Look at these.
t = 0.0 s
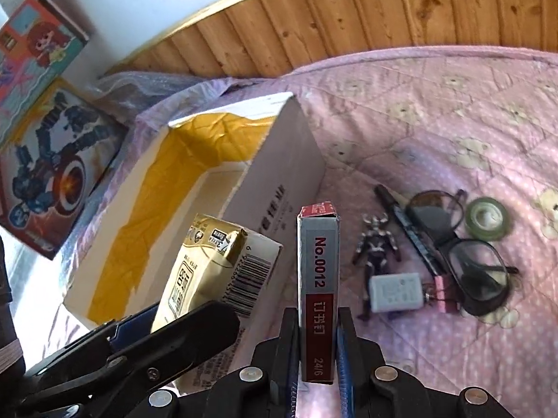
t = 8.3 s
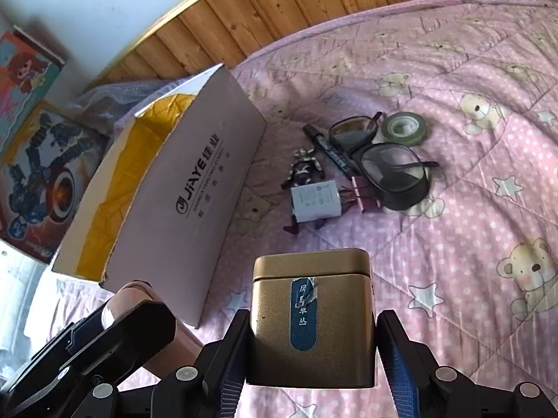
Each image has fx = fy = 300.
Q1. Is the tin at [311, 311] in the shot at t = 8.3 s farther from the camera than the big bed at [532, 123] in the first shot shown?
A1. nope

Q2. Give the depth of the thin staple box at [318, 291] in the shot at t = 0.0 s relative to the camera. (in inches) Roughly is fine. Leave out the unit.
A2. 4

